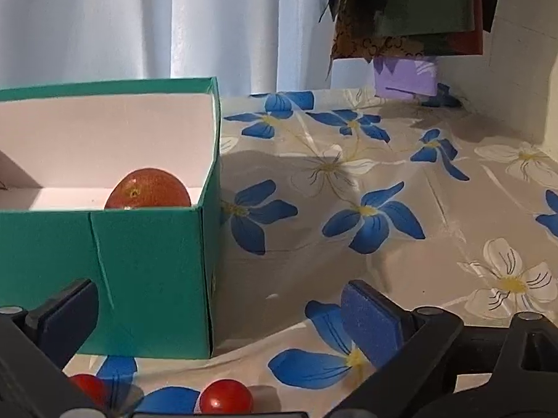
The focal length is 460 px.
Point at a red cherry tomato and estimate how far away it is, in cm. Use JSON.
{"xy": [224, 396], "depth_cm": 21.5}
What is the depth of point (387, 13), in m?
0.401
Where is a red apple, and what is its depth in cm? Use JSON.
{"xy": [149, 185], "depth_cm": 33.3}
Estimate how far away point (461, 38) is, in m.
0.370
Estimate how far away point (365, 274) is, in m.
0.318
